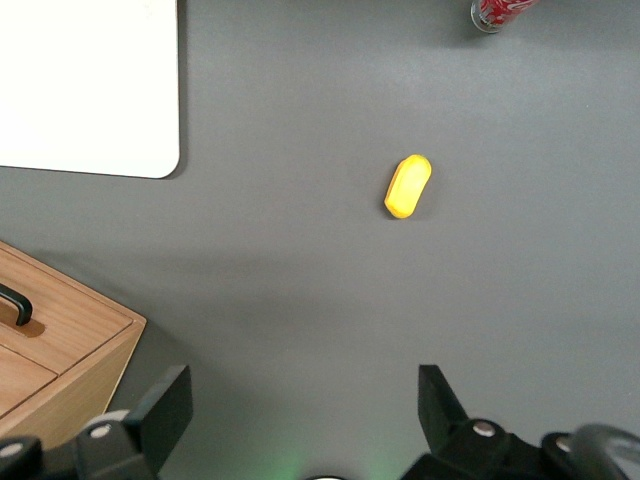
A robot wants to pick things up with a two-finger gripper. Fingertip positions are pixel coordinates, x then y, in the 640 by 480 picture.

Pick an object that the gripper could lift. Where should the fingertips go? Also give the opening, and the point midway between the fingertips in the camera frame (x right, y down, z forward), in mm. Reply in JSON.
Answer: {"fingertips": [[384, 176], [425, 194]], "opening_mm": 59, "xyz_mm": [105, -72, 504]}

